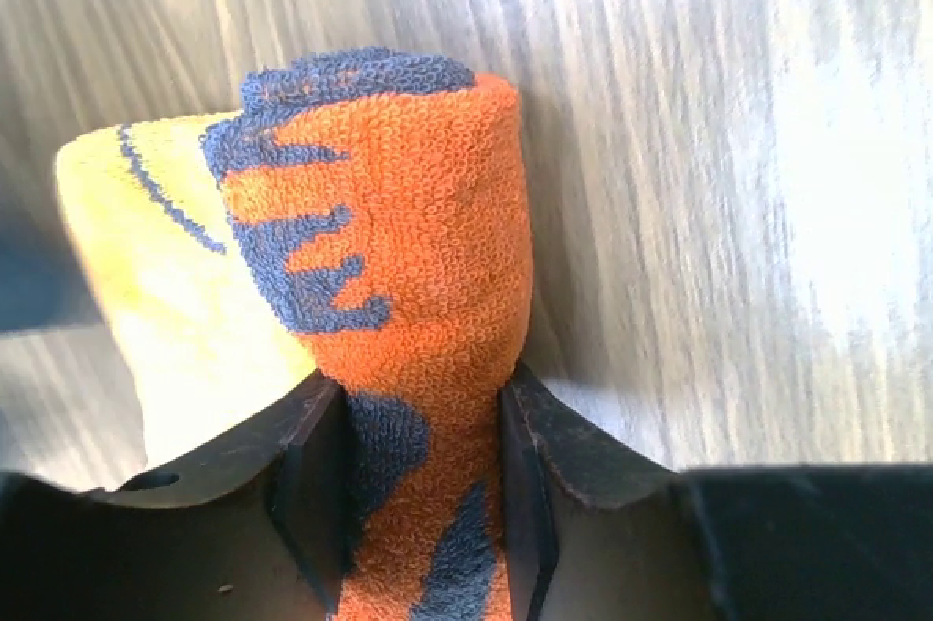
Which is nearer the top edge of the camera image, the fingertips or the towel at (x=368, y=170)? the towel at (x=368, y=170)
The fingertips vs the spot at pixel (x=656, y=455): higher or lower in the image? higher
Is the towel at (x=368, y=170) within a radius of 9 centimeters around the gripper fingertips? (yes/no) yes
